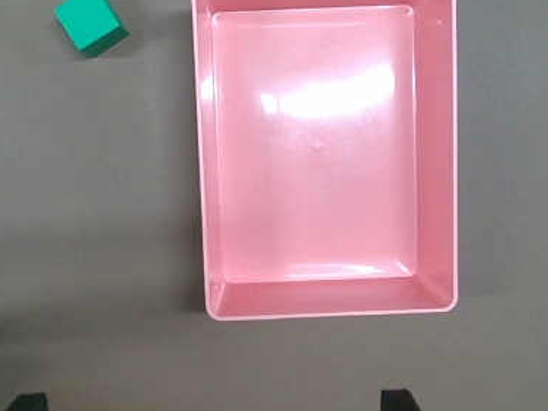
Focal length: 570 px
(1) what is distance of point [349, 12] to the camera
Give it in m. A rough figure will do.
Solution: 0.60 m
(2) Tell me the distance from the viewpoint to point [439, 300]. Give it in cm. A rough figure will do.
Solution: 58 cm
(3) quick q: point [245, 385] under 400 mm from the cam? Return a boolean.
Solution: False
